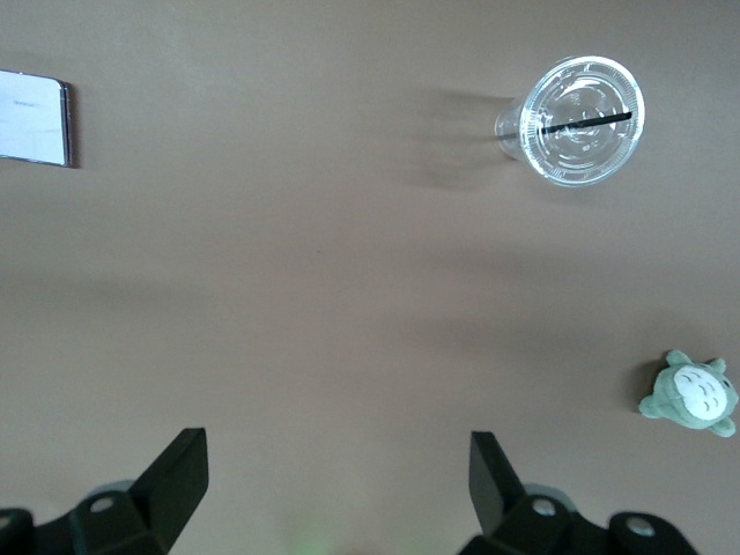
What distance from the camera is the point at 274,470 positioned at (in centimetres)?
61.0

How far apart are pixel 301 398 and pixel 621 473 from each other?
46.0 cm

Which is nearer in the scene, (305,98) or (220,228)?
(305,98)

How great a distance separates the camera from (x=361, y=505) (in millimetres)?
631

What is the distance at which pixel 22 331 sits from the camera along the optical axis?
0.543m

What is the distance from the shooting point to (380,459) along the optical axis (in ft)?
1.995

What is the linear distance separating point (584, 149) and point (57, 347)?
24.59 inches

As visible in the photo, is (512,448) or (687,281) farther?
(512,448)

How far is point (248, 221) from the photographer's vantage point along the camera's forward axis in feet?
1.667

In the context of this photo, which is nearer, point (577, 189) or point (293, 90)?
point (293, 90)

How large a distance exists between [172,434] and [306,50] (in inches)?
19.78

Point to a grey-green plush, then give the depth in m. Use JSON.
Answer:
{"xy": [690, 392], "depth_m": 0.518}

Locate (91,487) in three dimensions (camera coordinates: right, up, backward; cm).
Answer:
(-39.0, -28.9, -61.4)

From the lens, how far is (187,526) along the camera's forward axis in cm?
63.8

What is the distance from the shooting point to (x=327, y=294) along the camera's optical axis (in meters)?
0.536

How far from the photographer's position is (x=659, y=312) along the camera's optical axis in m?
0.552

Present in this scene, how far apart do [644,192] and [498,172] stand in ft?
0.563

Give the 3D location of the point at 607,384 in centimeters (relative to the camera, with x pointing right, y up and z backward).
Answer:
(30.6, -13.7, -58.0)
